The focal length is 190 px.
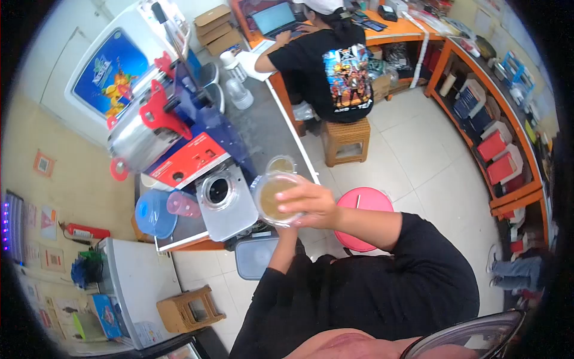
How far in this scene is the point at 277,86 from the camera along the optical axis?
39.84 inches

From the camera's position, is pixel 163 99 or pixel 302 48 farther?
pixel 302 48

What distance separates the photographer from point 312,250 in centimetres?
119.7

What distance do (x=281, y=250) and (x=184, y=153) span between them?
1.152ft

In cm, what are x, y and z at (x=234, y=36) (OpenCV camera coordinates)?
(-34.6, -101.9, 100.8)

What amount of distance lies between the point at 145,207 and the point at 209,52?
1154mm

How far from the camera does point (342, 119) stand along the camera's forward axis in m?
1.058

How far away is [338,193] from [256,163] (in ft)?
2.740

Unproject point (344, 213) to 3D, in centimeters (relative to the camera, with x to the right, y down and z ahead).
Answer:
(12.1, 7.0, 34.3)

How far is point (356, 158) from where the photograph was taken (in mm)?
1337

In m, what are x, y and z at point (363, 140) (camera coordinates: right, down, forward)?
(0.536, -0.249, 1.134)

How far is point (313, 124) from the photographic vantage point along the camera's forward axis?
5.152 feet

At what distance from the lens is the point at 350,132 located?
108.2 centimetres

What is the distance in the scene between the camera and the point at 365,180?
1360 mm

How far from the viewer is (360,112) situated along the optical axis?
99.0 centimetres

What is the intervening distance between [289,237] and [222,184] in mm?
298

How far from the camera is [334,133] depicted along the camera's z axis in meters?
1.102

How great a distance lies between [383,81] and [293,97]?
0.789 metres

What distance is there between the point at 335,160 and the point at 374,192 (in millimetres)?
558
